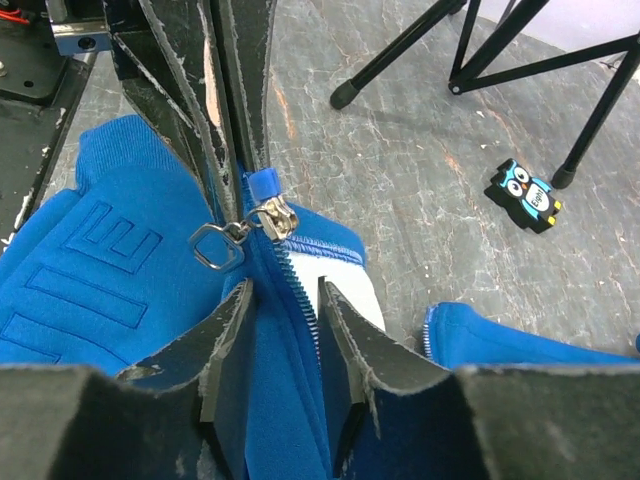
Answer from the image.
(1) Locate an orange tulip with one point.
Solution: I don't see the orange tulip anywhere in the frame.
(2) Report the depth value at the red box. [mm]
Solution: I don't see a red box.
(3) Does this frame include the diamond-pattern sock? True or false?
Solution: False.
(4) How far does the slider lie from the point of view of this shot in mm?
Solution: About 123 mm.
